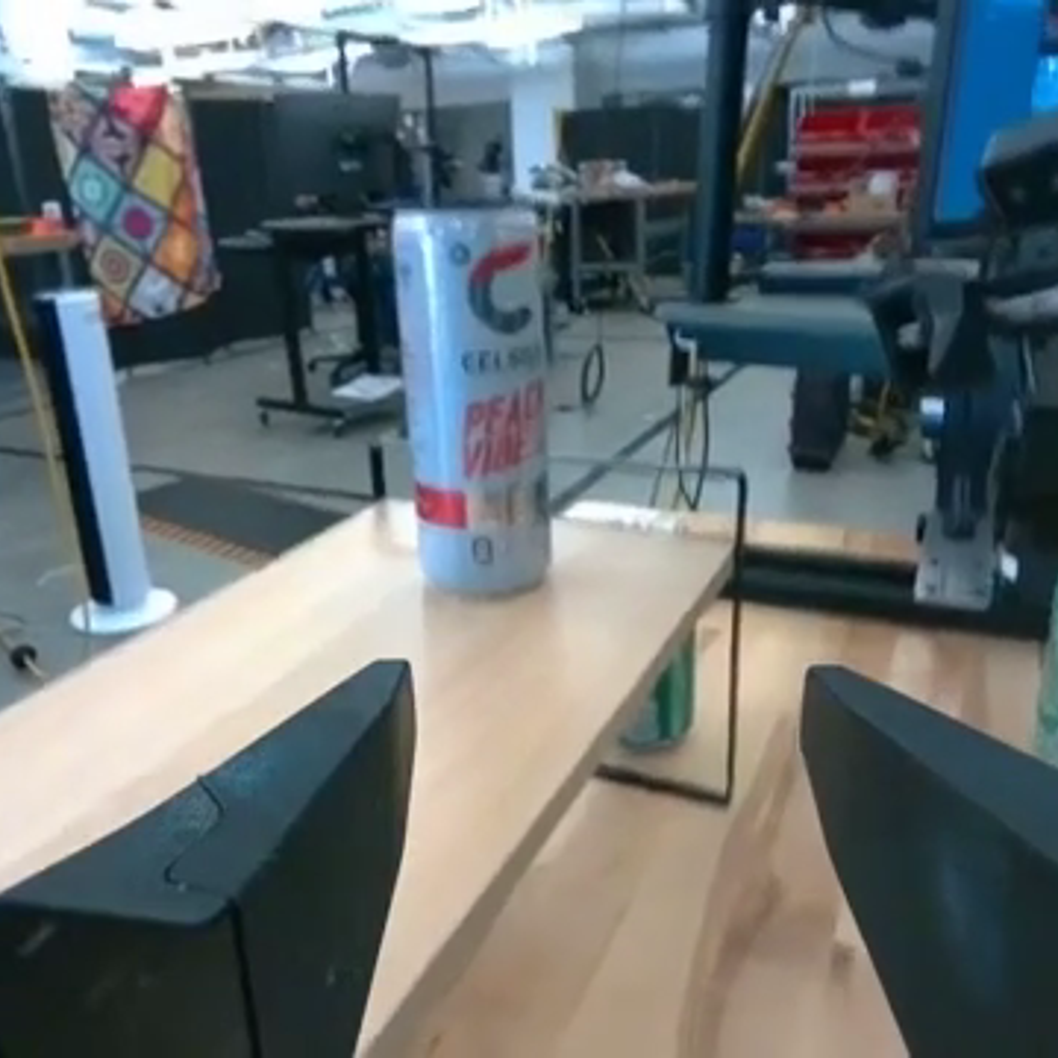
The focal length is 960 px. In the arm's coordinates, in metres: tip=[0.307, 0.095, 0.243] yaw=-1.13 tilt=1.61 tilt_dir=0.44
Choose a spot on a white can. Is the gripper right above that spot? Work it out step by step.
White can: at (465, 251)
Going straight down, the gripper lands: below the picture
Gap right in the picture ≈ -0.032 m
Gap up in the picture ≈ 0.264 m
Picture right, in the arm's axes = (cos(yaw), sin(yaw)) = (cos(-1.13), sin(-1.13)) = (0.427, -0.904)
Picture up, in the arm's axes = (-sin(yaw), cos(yaw)) = (0.904, 0.427)
Move = gap right * picture right + gap up * picture up = -0.032 * (0.427, -0.904) + 0.264 * (0.904, 0.427) = (0.225, 0.142) m
Goal = tip + move = (0.307, 0.095) + (0.225, 0.142) = (0.532, 0.237) m
Distance to move = sqrt(0.225^2 + 0.142^2) = 0.266 m
Lined up (within 0.02 m)? 0.266 >= 0.02, so no
